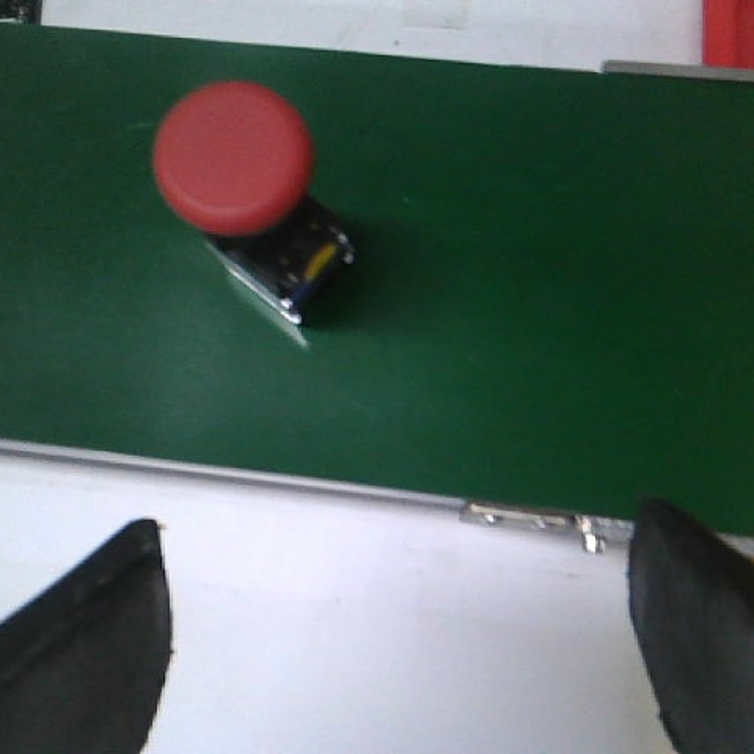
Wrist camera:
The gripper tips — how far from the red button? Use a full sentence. The Euclidean distance from the gripper fingertips to the red button is 117 mm.
